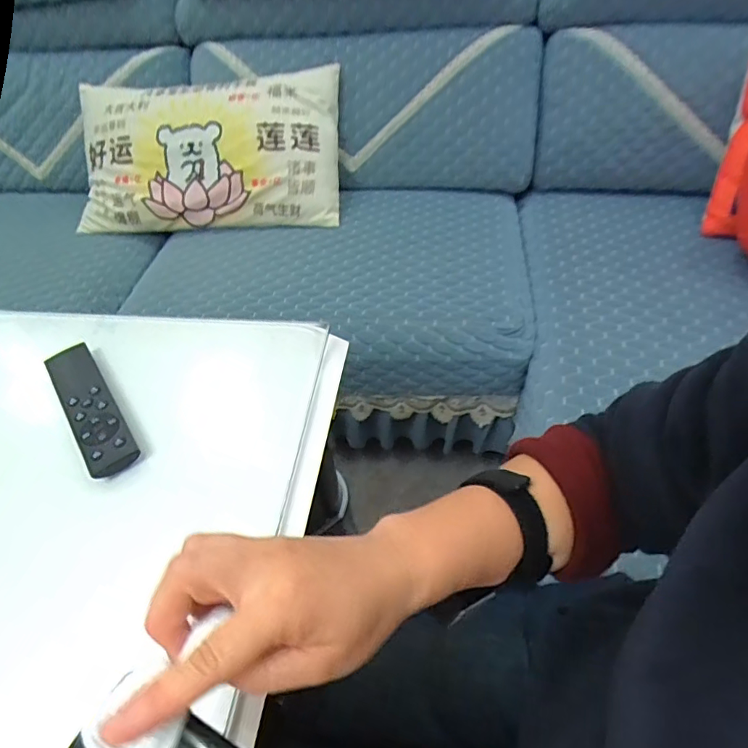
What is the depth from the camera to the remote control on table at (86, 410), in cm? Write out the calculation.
Edge pixels: (61, 350), (119, 473)
Actual span across the line of sight ≈ 11.4 cm
Apparent span = √((119 − 61)² + (473 − 350)²) = 136 px
Focal length ≈ 510 px
Distance from the camera = focal length × actual span / apparent span = 510 × 11.4 / 136 = 42.8 cm
